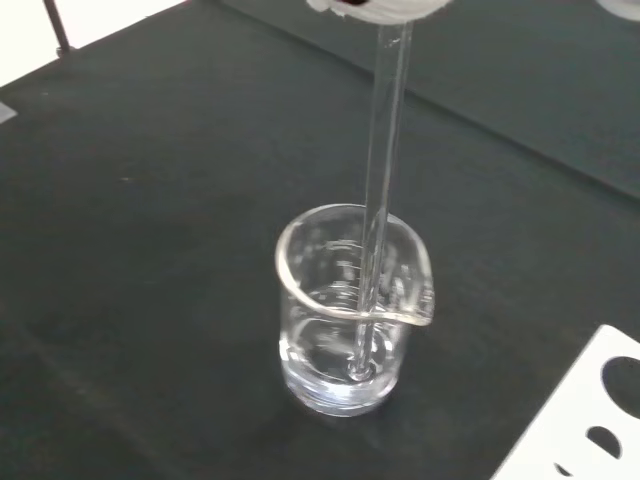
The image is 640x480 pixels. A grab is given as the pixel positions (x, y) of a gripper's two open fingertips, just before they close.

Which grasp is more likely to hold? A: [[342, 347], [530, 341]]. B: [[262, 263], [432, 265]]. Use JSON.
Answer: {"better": "B", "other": "finger_hits_object"}

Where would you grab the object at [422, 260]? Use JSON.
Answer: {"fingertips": [[257, 267], [448, 296]]}

